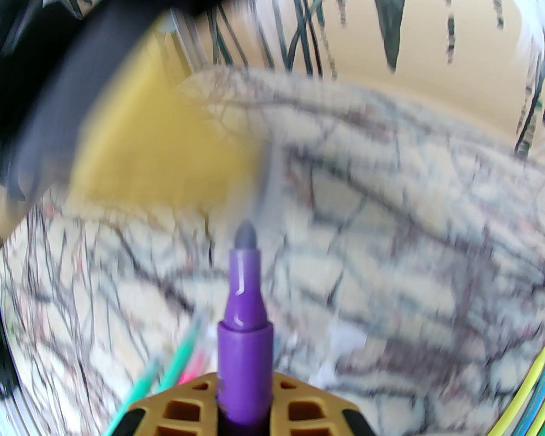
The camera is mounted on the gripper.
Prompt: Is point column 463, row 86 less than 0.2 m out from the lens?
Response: No

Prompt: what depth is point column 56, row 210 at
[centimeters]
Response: Its depth is about 44.3 cm.

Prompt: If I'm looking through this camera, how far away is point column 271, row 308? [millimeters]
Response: Looks like 245 mm.

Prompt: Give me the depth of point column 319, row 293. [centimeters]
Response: 24.2 cm from the camera.

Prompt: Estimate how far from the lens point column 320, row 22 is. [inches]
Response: Maybe 15.9 in.

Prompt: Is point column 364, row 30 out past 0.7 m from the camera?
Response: No

